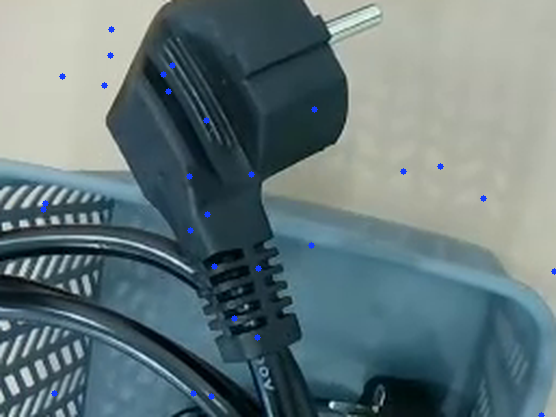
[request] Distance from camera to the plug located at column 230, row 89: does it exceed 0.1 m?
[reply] Yes.
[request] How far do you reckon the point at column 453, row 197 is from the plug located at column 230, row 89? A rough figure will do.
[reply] 0.25 m.
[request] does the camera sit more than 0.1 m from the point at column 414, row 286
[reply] Yes.
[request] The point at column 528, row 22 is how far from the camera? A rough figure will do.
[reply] 0.34 m.
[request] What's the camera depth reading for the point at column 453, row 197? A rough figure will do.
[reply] 0.36 m.
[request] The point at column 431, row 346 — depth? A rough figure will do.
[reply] 0.37 m.
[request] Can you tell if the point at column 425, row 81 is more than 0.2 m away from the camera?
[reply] Yes.
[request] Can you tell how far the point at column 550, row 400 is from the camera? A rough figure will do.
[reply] 0.36 m.
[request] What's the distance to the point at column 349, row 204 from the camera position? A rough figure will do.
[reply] 0.37 m.
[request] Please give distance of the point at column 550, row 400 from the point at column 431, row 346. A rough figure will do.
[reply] 0.07 m.
